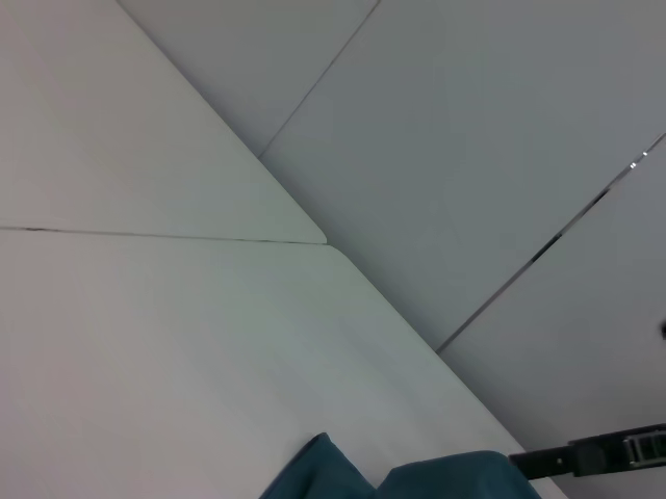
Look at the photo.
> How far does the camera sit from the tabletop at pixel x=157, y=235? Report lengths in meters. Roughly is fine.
0.56 m.
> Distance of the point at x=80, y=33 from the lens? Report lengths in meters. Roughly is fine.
0.83 m.
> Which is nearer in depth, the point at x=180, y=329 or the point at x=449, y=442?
The point at x=180, y=329.
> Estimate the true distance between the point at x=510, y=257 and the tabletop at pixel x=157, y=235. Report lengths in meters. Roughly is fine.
0.45 m.
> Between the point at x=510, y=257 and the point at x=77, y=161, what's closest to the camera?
The point at x=77, y=161.
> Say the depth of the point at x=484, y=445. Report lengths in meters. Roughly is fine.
0.68 m.
